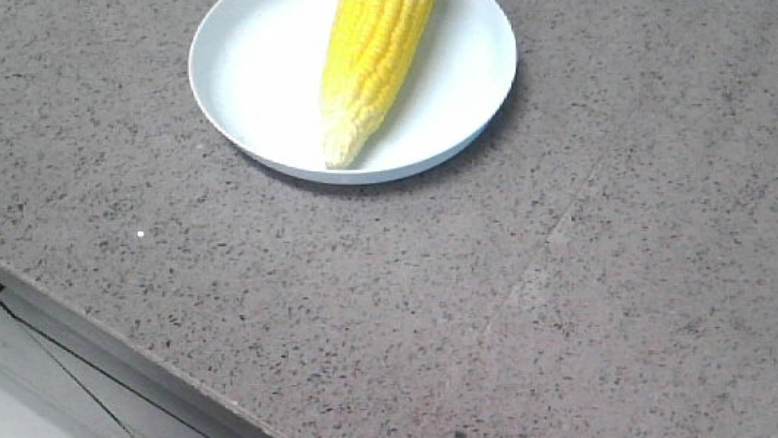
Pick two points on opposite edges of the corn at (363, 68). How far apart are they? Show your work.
True size ≈ 4.1 cm
Edge pixels: (328, 58), (403, 80)
Size in the image = √((403 − 328)² + (80 − 58)²) = 78 px
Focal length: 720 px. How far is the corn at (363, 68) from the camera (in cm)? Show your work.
Depth = focal length × true size / size in the image = 720 × 4.1 / 78 = 37.8 cm
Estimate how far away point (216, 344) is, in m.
0.335
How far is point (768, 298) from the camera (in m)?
0.353
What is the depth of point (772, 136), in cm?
40.7
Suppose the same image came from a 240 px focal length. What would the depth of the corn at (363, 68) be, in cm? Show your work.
Depth = focal length × true size / size in the image = 240 × 4.1 / 78 = 12.6 cm
